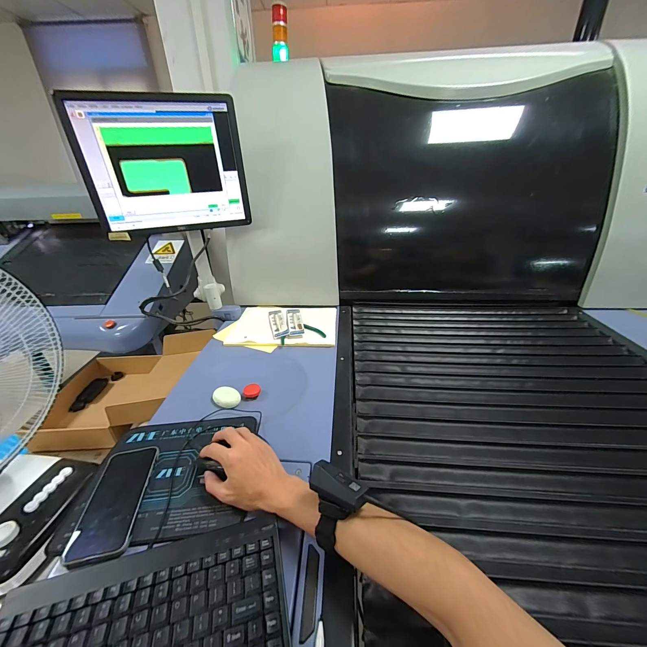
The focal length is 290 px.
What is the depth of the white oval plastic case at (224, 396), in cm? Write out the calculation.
Opposite edges: (211, 397), (241, 397)
True size across the line of sight ≈ 6.7 cm
Size in pixels = 241 − 211 = 30 px
Depth = focal length × true size / size in pixels = 290 × 6.7 / 30 = 64.8 cm
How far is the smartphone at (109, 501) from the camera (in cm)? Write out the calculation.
Opposite edges: (141, 449), (85, 565)
True size across the line of sight ≈ 18.8 cm
Size in pixels = √((141 − 85)² + (565 − 449)²) = 129 px
Depth = focal length × true size / size in pixels = 290 × 18.8 / 129 = 42.3 cm
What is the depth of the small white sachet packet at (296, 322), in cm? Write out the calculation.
Opposite edges: (293, 308), (297, 335)
True size across the line of sight ≈ 8.5 cm
Size in pixels = √((297 − 293)² + (335 − 308)²) = 27 px
Depth = focal length × true size / size in pixels = 290 × 8.5 / 27 = 91.3 cm
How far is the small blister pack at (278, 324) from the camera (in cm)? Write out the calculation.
Opposite edges: (275, 310), (281, 339)
True size across the line of sight ≈ 9.2 cm
Size in pixels = √((281 − 275)² + (339 − 310)²) = 30 px
Depth = focal length × true size / size in pixels = 290 × 9.2 / 30 = 88.9 cm
